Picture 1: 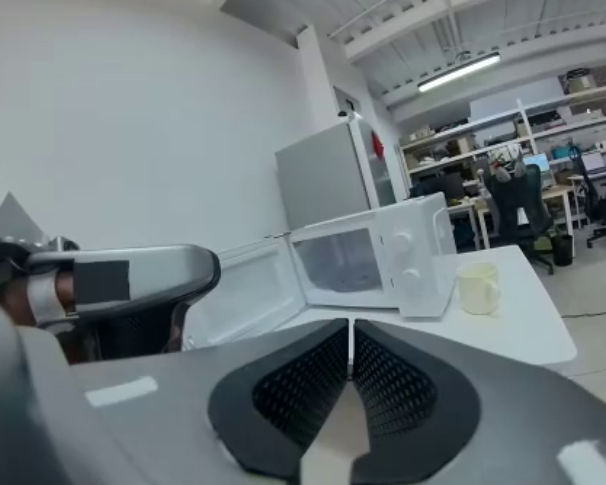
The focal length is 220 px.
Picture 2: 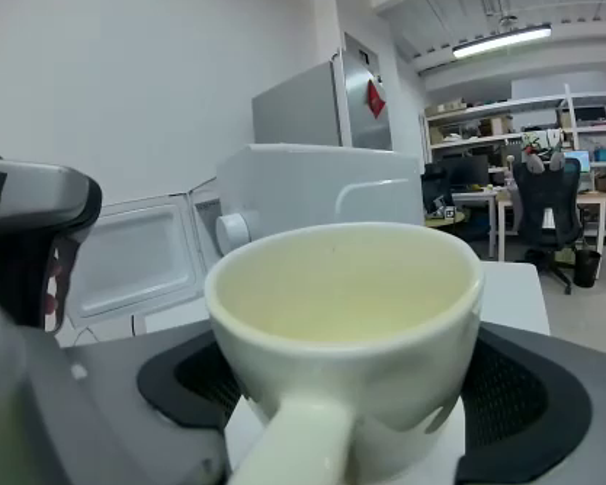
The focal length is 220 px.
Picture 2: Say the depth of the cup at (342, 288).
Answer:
I'd estimate 9.4cm.
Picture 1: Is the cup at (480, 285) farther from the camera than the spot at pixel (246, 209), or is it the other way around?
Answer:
The farther one is the spot at pixel (246, 209).
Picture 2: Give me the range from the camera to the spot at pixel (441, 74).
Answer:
It's about 223.2cm away.
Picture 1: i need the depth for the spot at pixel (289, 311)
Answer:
It's 61.9cm away.
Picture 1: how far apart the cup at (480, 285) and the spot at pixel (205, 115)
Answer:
About 131.3cm.
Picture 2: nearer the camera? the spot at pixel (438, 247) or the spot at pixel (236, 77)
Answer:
Looks like the spot at pixel (438, 247).
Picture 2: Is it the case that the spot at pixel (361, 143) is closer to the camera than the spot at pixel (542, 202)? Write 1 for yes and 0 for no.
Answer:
1
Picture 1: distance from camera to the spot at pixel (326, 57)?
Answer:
The depth is 152.4cm.
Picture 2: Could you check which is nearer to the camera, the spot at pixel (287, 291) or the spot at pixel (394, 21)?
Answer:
The spot at pixel (287, 291) is the nearer one.
